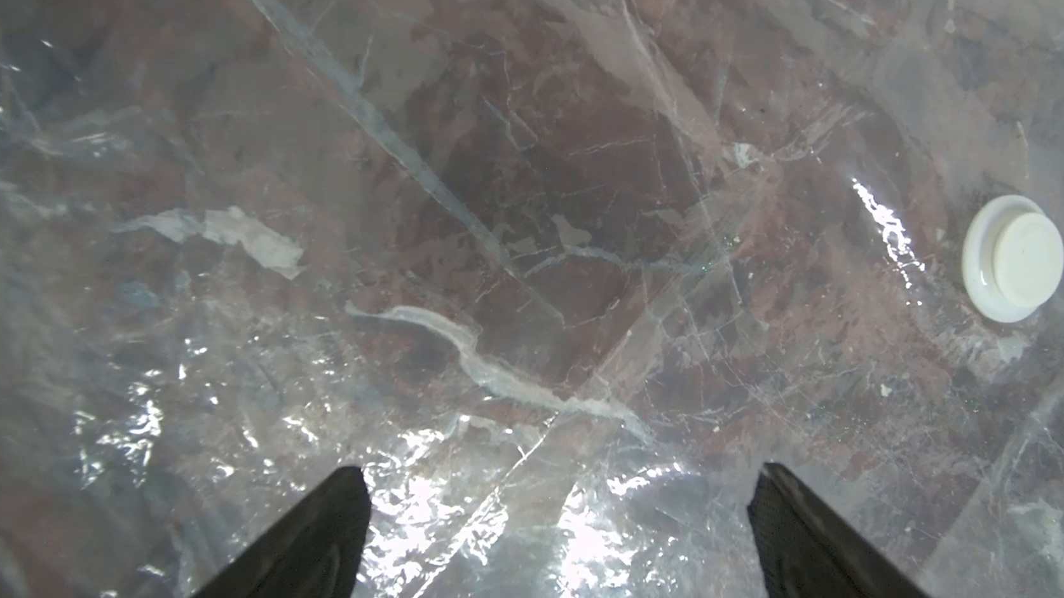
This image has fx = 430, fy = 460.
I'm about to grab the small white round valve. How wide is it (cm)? 4.7
